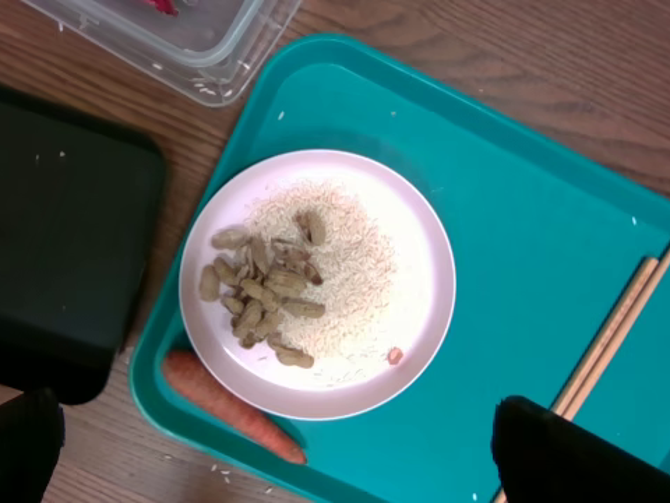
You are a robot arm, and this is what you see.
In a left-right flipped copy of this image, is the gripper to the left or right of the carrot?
left
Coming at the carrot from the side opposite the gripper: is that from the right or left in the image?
left
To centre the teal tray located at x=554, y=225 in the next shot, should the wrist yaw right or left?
right
